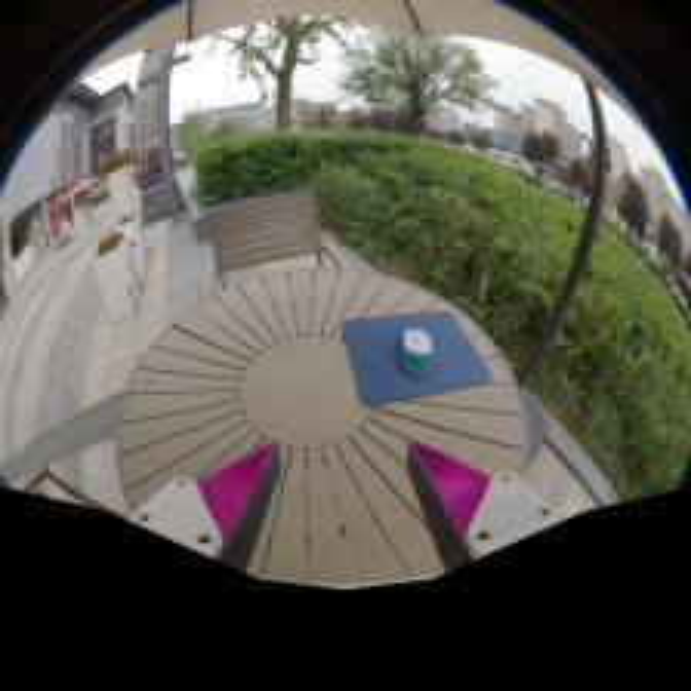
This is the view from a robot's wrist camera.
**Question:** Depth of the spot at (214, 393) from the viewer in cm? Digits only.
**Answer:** 43.1

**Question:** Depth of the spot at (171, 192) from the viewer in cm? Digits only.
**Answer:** 310.9

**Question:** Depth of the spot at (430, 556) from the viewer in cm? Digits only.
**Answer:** 25.0

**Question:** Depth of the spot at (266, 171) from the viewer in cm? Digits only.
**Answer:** 269.4

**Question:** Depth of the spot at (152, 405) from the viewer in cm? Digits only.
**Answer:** 39.8

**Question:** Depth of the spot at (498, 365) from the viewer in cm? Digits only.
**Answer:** 48.3

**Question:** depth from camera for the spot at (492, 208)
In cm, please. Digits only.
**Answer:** 171.8

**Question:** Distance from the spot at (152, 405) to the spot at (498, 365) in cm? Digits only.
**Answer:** 67.7

